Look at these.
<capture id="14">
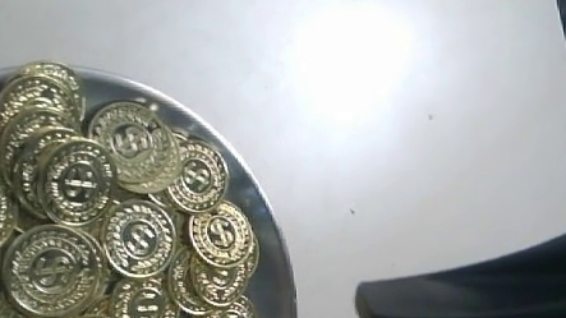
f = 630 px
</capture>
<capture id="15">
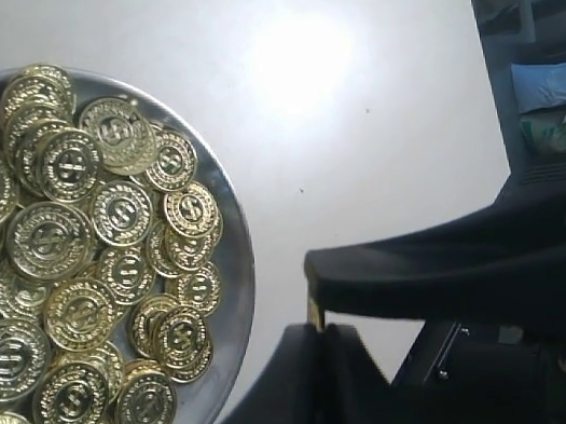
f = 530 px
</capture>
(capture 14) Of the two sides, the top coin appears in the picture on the left.
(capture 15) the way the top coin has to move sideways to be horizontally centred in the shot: right.
